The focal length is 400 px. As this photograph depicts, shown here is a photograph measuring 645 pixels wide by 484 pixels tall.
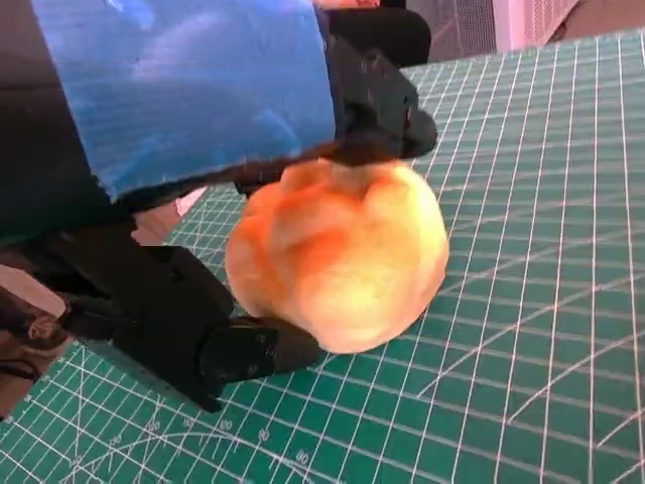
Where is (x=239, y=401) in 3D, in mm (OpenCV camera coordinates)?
(-28, 55, 137)

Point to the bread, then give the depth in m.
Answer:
[338,264], 0.115 m

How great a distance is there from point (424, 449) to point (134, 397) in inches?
4.44

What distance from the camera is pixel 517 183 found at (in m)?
0.16

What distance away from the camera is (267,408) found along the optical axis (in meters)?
0.13

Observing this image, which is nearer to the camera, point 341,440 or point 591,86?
point 341,440

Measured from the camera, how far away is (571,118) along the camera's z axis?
180 mm

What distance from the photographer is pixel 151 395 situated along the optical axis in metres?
0.15

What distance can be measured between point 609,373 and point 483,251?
0.06 meters

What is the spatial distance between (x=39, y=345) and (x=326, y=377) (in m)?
1.78

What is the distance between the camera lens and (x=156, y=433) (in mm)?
140

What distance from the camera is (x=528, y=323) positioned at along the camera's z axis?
0.12m

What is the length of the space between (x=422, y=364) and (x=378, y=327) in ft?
0.06

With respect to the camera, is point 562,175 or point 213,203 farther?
point 213,203

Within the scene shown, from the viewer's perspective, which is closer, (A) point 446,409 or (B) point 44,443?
(A) point 446,409

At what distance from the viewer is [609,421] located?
0.315 ft

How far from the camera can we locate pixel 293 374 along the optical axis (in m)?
0.14

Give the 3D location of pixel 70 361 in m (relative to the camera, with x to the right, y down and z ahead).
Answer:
(-0.118, 0.055, 0.184)
